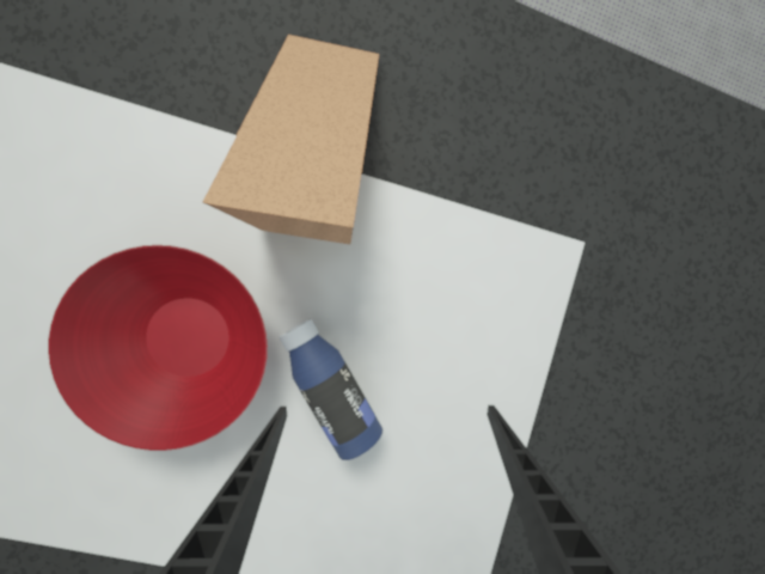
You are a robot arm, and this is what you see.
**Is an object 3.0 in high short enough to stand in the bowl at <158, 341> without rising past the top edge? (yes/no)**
no

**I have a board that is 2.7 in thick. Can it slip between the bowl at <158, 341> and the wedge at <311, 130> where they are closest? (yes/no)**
no

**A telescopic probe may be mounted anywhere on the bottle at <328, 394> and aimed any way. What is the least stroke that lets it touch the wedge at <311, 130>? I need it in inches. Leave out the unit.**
2.7

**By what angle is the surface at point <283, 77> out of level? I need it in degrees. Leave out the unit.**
37

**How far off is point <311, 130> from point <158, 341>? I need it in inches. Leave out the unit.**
8.7

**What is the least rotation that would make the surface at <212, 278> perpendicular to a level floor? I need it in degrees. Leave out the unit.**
42

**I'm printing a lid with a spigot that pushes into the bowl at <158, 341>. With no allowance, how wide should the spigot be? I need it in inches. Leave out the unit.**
5.9

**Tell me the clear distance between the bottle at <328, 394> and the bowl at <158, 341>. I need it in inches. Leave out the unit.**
0.6

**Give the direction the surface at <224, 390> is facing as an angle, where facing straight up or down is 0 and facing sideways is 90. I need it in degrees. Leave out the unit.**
47

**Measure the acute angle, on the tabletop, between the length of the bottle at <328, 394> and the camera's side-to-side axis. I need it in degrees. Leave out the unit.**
61

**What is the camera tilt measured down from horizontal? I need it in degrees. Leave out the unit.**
84

